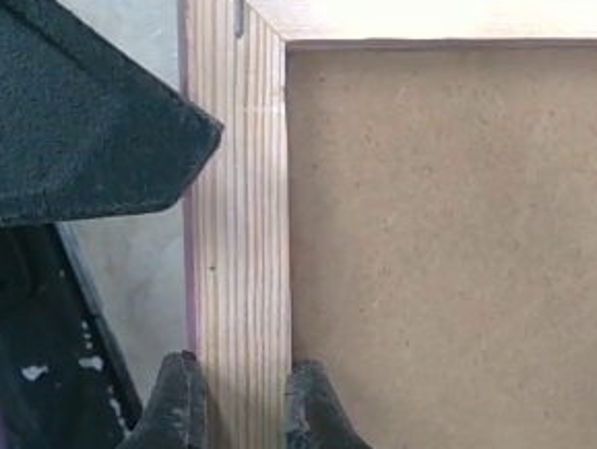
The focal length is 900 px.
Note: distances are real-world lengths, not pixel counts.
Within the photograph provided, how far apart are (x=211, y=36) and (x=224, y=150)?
1.6 cm

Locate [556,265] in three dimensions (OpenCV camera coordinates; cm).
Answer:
(4.5, 0.7, 16.0)

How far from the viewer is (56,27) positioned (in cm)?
10.1

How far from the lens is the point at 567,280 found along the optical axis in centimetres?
16.1

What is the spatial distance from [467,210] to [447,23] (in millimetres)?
32

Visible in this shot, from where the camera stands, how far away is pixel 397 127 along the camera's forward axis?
145 mm

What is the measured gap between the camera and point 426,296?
0.510 feet

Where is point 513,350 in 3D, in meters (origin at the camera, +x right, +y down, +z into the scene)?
(0.039, 0.023, 0.163)

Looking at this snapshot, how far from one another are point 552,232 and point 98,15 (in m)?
0.277

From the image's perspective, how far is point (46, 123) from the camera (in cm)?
10.2

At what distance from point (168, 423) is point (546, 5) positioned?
8.4cm

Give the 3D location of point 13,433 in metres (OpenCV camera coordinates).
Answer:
(-0.131, 0.096, 0.403)

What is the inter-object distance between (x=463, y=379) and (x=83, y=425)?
0.887 feet

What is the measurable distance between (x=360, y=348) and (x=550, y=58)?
0.186 ft

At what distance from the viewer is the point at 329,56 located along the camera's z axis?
0.139m

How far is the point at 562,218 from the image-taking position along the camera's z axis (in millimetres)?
157

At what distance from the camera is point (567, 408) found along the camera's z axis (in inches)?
6.57

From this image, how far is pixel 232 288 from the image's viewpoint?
0.447 feet
